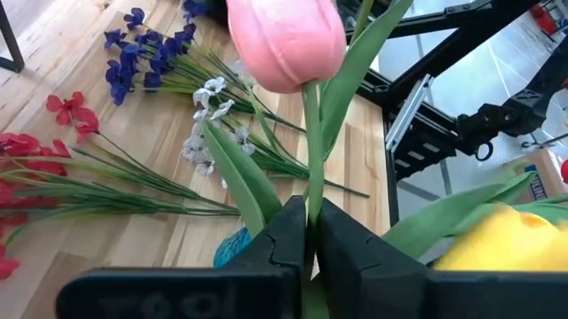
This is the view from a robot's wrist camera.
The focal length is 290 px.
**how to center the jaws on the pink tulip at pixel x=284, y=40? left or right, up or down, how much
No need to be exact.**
0.01 m to the left and 0.06 m up, roughly.

